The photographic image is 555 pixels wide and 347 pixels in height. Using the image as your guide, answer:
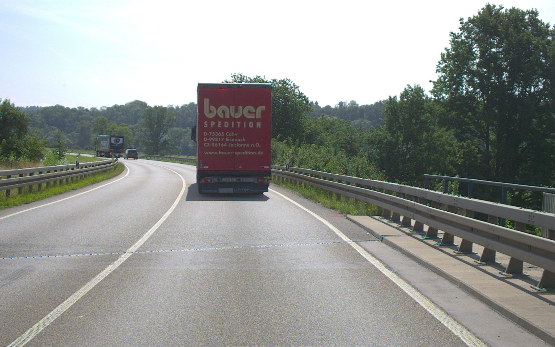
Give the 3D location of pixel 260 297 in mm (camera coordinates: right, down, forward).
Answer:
(-160, 1362, 10679)

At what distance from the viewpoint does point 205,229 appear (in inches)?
771

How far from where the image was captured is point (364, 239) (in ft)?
59.1

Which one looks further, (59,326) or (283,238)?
(283,238)

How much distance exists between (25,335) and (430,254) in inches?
303

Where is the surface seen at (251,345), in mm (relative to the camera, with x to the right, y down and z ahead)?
(-196, 1402, 7978)

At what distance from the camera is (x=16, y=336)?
824 centimetres

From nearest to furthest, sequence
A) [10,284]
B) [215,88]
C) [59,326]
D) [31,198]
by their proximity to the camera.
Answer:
[59,326] → [10,284] → [31,198] → [215,88]

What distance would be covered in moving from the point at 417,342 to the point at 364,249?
7.67 meters

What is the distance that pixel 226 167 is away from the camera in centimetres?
3359

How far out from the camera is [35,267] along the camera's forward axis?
1317 centimetres

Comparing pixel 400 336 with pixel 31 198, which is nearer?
pixel 400 336

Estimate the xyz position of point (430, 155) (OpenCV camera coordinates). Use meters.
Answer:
(12.30, -1.12, 78.67)

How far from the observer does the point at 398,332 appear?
8.56 meters

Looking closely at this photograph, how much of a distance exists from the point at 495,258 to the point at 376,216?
9.86 meters

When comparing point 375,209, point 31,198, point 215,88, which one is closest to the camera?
point 375,209

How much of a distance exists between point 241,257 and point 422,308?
538cm

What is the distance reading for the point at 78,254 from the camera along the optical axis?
15.1 m

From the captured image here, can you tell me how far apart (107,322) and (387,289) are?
142 inches

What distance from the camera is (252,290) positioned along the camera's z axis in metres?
11.3

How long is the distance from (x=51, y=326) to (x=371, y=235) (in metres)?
10.6

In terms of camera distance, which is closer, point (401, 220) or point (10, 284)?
point (10, 284)

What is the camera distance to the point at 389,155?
76.7 metres
